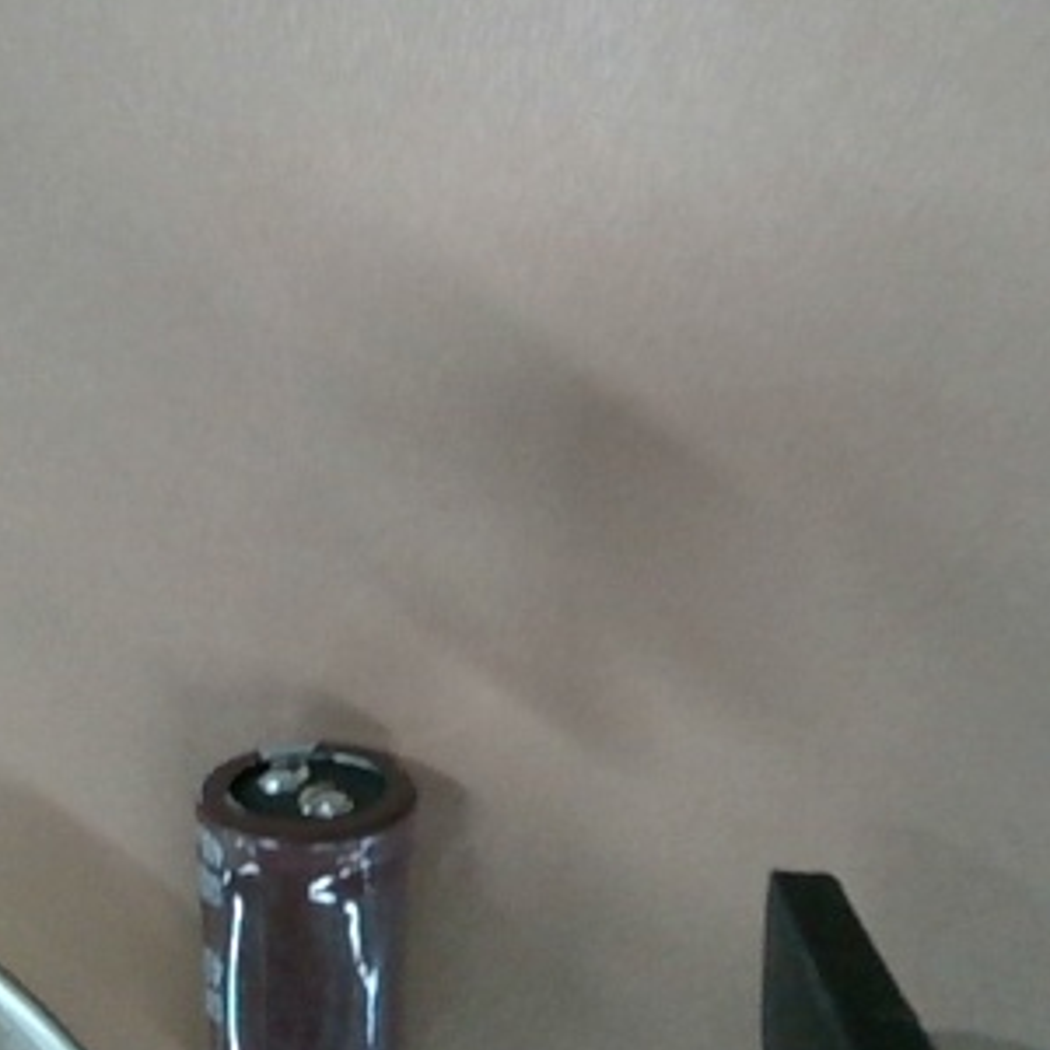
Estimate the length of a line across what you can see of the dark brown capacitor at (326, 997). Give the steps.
Physical size ~ 2.5 cm
Opposite edges: (208, 997), (397, 997)
Size in the image = 397 - 208 = 189 px
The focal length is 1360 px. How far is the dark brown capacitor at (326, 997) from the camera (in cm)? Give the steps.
Distance from the camera = focal length * physical size / size in the image = 1360 * 2.5 / 189 = 18.0 cm
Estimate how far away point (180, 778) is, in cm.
20.0
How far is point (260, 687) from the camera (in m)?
0.194
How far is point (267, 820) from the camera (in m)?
0.174
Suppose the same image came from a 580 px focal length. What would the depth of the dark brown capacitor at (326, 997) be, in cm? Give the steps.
Distance from the camera = focal length * physical size / size in the image = 580 * 2.5 / 189 = 7.7 cm
